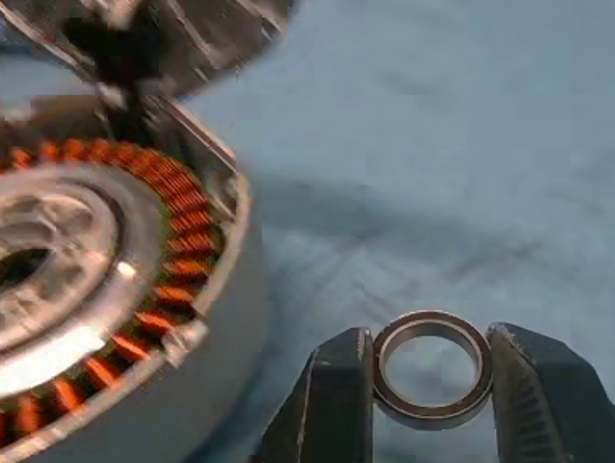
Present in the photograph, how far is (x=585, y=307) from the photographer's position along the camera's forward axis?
0.13 meters

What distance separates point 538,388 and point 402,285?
0.212 ft

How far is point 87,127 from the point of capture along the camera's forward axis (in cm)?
15.2

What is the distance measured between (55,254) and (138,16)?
5.0 centimetres

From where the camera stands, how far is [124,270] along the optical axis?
4.55 inches

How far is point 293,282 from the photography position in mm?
145

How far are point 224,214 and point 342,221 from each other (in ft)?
0.13

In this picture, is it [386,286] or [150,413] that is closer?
[150,413]

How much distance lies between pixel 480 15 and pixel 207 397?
0.17m

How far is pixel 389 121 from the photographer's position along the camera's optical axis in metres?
0.18

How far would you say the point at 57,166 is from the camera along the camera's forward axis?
14.1 cm

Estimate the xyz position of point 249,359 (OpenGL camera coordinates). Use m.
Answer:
(-0.010, -0.023, -0.116)

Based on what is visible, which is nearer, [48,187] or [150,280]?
[150,280]

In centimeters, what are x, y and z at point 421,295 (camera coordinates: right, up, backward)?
(2.5, -1.4, -13.6)

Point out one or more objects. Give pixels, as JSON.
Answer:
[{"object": "small metal ring", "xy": [429, 365]}]

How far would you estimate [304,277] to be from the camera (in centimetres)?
14.6

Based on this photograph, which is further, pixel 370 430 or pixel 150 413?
pixel 150 413

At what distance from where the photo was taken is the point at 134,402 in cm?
9.4
